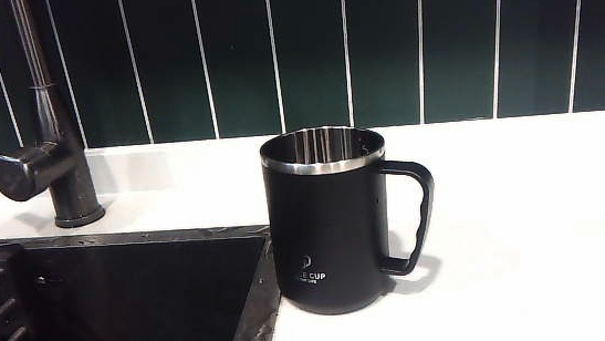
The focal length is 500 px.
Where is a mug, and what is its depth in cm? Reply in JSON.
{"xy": [331, 220], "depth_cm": 31.9}
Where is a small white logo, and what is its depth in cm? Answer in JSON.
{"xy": [308, 270], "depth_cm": 33.0}
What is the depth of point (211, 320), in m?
0.476
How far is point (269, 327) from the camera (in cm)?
33.2
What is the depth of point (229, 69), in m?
0.549
